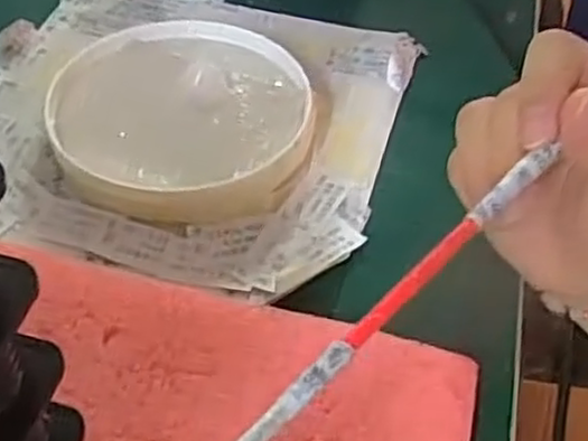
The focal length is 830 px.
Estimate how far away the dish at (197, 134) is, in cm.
38.7
